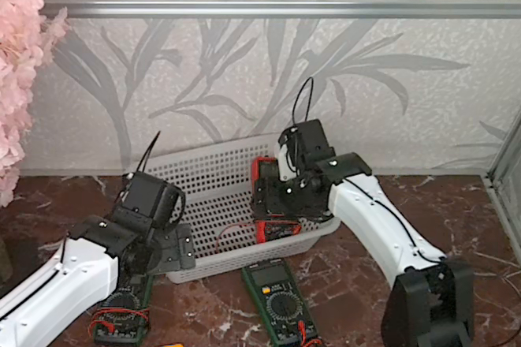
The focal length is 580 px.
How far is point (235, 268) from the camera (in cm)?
105.2
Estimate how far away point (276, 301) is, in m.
1.008
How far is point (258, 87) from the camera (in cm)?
111.8
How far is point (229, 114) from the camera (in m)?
1.165
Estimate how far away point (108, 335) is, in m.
0.955
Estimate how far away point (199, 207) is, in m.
1.167
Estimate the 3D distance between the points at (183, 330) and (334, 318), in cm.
26.4
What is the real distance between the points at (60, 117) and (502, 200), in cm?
95.3
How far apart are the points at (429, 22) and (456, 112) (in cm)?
22.6
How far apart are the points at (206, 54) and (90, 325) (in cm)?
52.6
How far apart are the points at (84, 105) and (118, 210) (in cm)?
50.3
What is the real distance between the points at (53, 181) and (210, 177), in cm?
33.7
